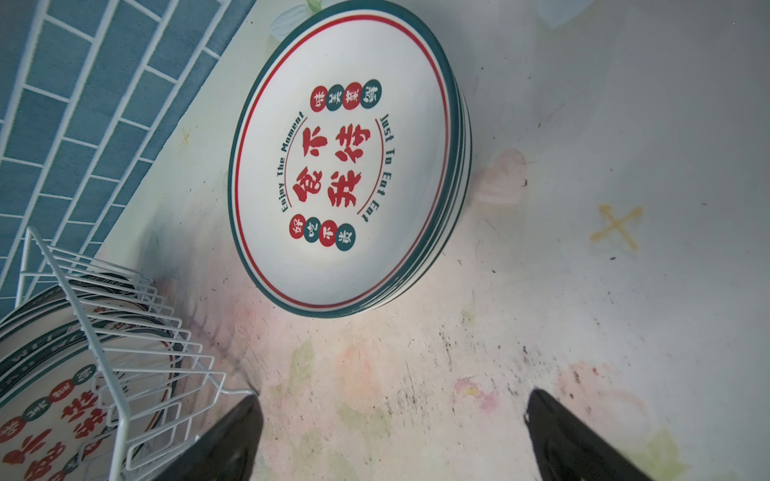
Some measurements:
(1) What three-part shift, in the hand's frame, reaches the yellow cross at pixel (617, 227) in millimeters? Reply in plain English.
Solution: For the tool tip to get to the yellow cross at pixel (617, 227), move it 123 mm to the right, 33 mm up and 73 mm forward.
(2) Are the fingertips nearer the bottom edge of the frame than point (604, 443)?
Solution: No.
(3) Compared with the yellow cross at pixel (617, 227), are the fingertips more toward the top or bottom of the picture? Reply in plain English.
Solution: The fingertips are nearer the bottom of the picture than the yellow cross at pixel (617, 227).
